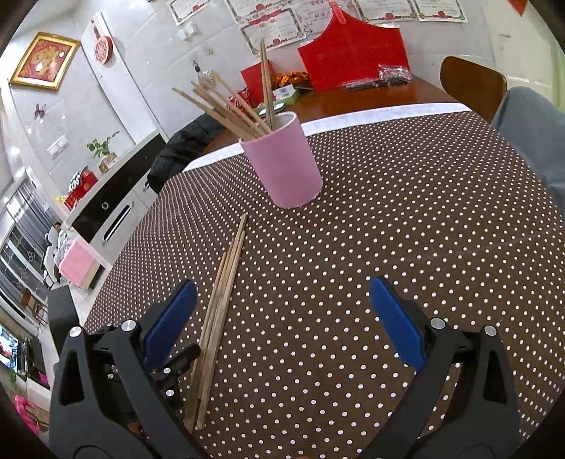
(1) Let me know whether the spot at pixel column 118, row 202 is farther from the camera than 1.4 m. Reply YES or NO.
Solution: NO
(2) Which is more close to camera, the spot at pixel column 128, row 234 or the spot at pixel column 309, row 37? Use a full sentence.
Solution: Comparing the spot at pixel column 128, row 234 with the spot at pixel column 309, row 37, the nearer to the camera is the spot at pixel column 309, row 37.
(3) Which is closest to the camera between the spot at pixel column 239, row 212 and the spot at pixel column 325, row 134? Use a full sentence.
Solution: Between the spot at pixel column 239, row 212 and the spot at pixel column 325, row 134, the lens is nearest to the spot at pixel column 239, row 212.
